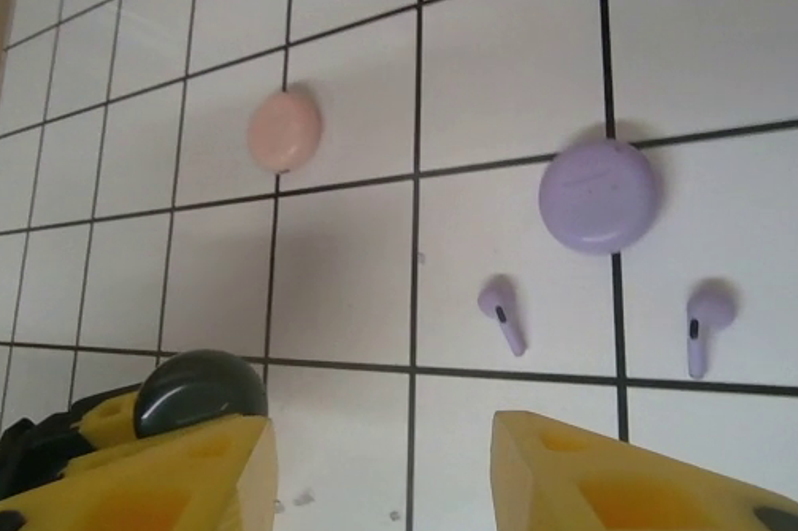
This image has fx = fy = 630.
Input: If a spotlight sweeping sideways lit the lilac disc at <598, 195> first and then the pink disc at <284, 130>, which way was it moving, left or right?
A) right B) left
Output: B) left
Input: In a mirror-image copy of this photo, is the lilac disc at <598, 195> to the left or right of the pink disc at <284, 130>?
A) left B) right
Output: A) left
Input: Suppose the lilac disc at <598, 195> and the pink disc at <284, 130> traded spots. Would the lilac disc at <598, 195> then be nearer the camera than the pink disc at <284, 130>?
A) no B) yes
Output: A) no
